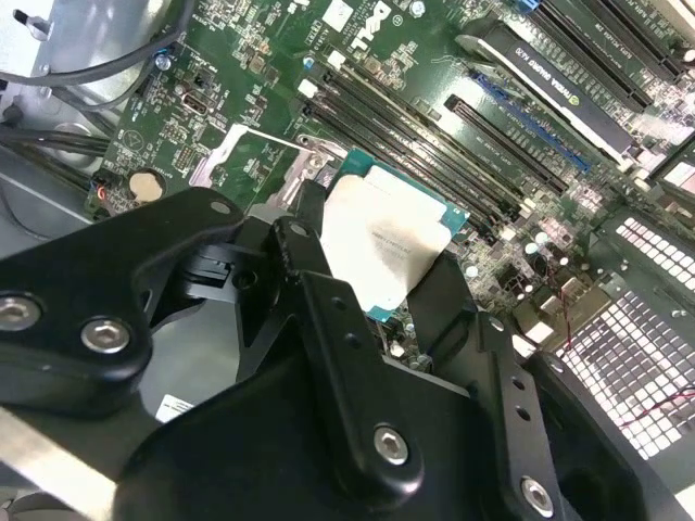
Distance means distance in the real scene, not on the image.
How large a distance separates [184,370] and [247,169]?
0.124 metres

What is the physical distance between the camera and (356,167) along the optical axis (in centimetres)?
13.3

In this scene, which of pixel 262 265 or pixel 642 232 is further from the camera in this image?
pixel 642 232

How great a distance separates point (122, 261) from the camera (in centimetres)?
7.5

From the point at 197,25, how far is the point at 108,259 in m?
0.204

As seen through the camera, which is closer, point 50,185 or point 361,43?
point 361,43

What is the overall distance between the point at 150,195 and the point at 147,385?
120 mm

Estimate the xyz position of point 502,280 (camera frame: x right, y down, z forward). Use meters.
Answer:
(0.110, 0.016, 0.303)

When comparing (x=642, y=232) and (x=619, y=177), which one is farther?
(x=642, y=232)

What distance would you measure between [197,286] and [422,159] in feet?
0.630

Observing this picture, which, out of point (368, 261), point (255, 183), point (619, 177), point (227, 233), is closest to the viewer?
point (227, 233)

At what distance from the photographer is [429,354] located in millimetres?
130

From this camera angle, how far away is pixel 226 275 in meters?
0.104

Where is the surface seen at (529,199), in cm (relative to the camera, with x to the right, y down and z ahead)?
(11.8, -3.8, 27.5)

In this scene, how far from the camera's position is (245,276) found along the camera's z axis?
0.107 m

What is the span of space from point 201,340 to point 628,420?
0.241m

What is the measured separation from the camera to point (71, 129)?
27.1 centimetres

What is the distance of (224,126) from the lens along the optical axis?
0.834ft

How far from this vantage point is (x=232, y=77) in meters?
0.241

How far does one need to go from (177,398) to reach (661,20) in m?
0.322

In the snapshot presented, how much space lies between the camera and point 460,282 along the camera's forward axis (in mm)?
135

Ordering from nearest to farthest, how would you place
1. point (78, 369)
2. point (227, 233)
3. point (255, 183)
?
point (78, 369) → point (227, 233) → point (255, 183)

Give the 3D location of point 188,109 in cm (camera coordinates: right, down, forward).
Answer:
(-9.2, -8.7, 24.9)
